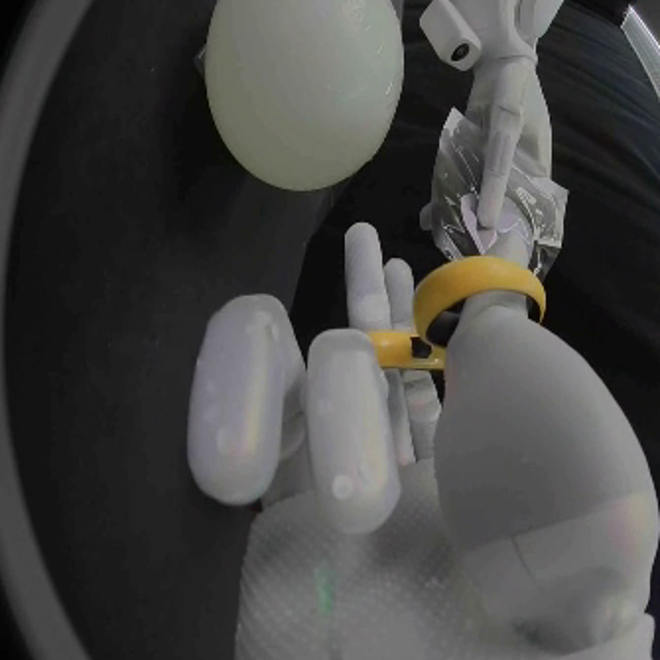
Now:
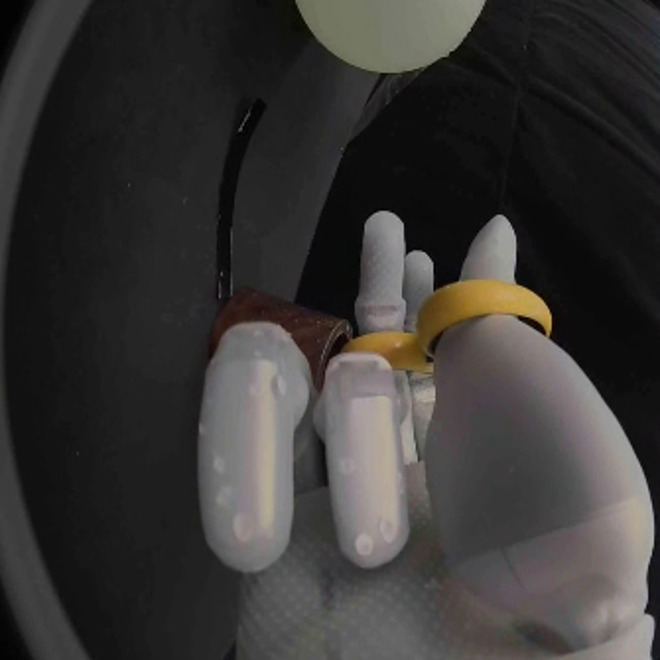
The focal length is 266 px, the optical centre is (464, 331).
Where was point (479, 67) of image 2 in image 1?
[436, 122]
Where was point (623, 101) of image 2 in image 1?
[587, 125]
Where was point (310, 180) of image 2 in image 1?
[274, 286]
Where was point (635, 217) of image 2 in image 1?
[611, 240]
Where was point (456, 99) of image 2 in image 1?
[421, 161]
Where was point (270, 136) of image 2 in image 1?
[228, 262]
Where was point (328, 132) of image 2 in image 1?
[286, 237]
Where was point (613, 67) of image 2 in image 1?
[574, 94]
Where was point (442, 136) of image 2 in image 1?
[410, 201]
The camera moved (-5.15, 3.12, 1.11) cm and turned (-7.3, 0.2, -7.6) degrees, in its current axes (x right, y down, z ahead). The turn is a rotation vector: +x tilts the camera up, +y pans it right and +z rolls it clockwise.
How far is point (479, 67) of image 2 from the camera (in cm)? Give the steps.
Same point in image 1: (436, 122)
Lens distortion: too large to triangulate
Estimated depth ≈ 77.7 cm
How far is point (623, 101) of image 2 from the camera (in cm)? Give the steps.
Same point in image 1: (587, 125)
Lens distortion: too large to triangulate
Estimated depth ≈ 92.5 cm
